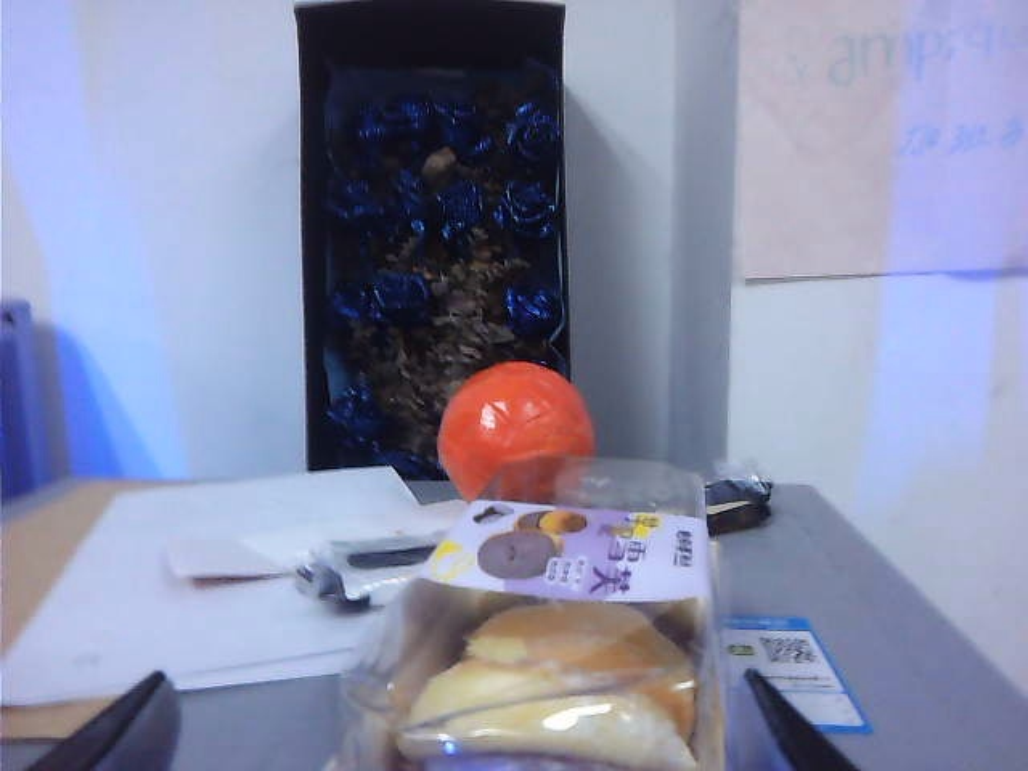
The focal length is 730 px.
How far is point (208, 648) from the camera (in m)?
0.239
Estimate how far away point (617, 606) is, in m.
0.151
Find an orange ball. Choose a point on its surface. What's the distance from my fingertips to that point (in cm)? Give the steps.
Where the fingertips would meet: pixel (455, 667), depth ≈ 9.6 cm
Orange ball: pixel (518, 431), depth ≈ 33.3 cm
Ahead = object depth − fingertip depth = 33.3 − 9.6 = 23.7 cm
Right of the fingertips ≈ 0.7 cm
Down from the fingertips ≈ -1.5 cm
Total distance = √(ahead² + right² + down²) = √(23.7² + 0.7² + (-1.5)²) = 23.8 cm
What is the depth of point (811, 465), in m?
0.558
